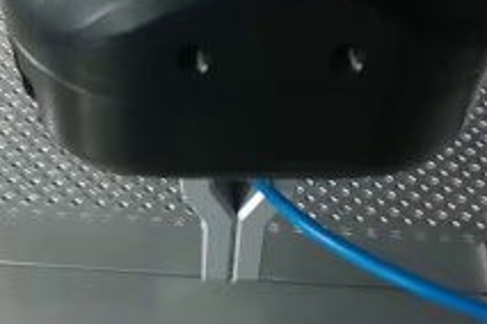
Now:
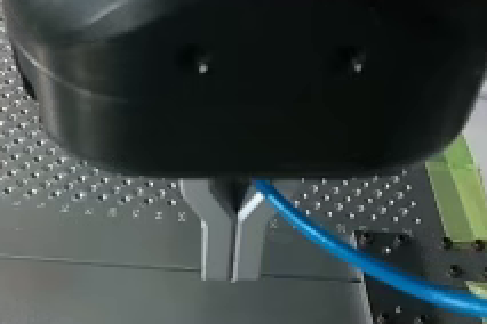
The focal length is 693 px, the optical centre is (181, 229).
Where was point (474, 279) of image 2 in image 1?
out of view
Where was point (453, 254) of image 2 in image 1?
out of view
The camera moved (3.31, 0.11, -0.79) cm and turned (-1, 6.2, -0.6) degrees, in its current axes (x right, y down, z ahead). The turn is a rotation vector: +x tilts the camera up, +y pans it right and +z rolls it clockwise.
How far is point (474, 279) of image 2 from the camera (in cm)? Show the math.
Same point in image 1: out of view, so can't triangulate
Depth ≈ 58.6 cm
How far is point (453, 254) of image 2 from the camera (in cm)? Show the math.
Same point in image 1: out of view, so can't triangulate
Depth ≈ 60.1 cm
